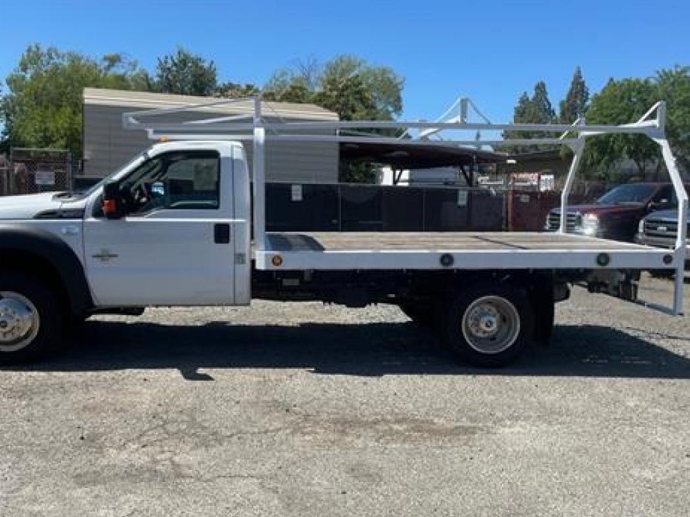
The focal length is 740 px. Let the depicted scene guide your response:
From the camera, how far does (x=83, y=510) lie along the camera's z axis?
4.05 metres

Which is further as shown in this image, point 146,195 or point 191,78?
point 191,78

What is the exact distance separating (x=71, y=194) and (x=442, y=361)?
415cm

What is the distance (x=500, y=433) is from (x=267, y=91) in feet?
150

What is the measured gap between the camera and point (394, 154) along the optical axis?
76.5ft

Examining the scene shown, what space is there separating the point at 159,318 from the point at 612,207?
1153 centimetres

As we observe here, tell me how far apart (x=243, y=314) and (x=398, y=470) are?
532cm

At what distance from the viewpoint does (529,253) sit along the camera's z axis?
710 cm

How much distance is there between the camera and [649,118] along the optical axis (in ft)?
26.8

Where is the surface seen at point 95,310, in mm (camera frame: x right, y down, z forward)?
(-2475, 518, 7214)

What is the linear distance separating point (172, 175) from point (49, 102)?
53806mm

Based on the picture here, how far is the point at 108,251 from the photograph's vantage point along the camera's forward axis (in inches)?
272

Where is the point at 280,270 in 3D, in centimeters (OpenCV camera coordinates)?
(-62, 11, 701)

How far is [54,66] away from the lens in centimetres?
5834

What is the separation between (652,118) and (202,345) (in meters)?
5.61

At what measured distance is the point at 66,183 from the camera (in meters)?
17.9

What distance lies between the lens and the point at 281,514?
13.3 feet

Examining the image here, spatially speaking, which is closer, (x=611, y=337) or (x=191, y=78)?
(x=611, y=337)

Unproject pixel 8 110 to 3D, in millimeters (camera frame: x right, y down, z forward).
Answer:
(-25505, -11234, 54604)

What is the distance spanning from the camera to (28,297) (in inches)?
267

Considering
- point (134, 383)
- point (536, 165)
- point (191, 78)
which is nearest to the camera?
point (134, 383)

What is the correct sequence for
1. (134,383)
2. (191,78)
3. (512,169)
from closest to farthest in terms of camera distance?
(134,383) < (512,169) < (191,78)

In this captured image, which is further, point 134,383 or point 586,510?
point 134,383
